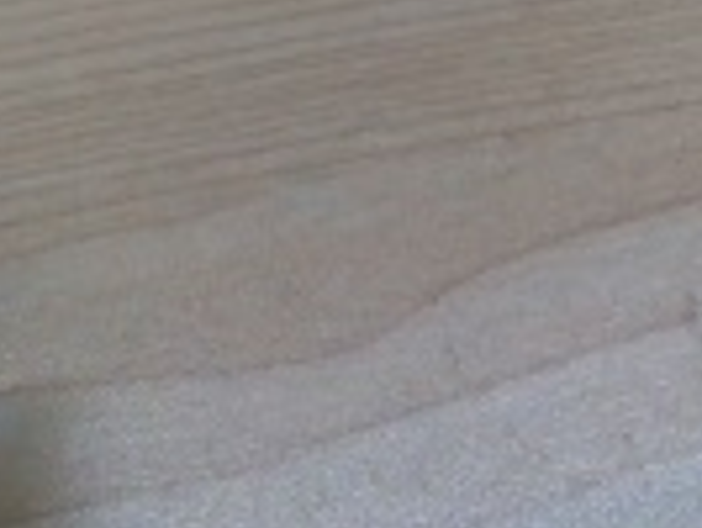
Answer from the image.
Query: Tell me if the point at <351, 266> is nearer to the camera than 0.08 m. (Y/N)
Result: N.
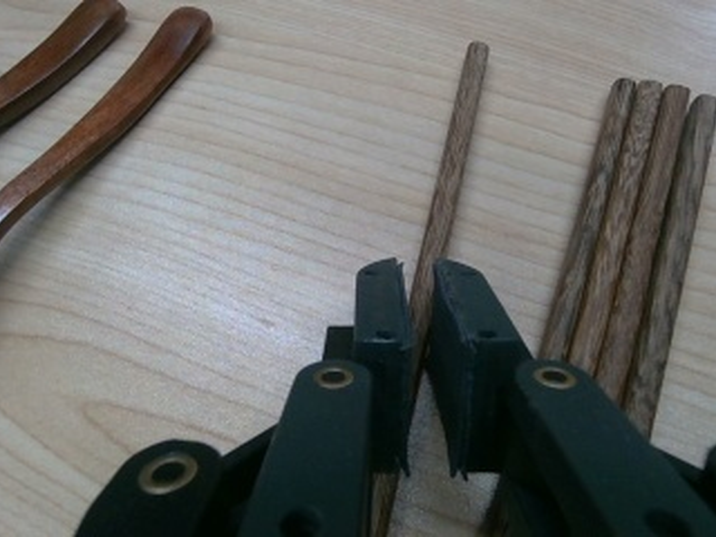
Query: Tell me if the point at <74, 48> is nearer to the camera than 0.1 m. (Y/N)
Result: N.
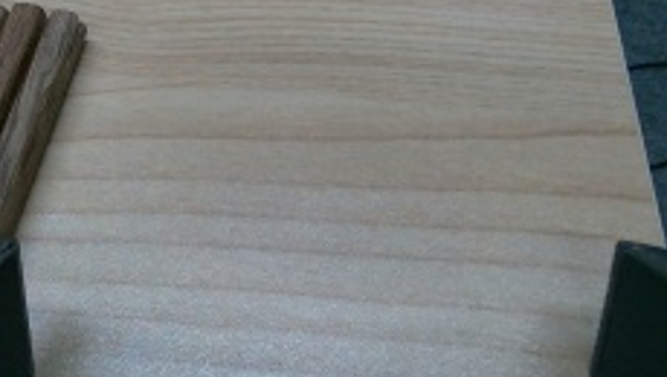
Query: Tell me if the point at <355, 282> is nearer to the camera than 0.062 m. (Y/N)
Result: N.
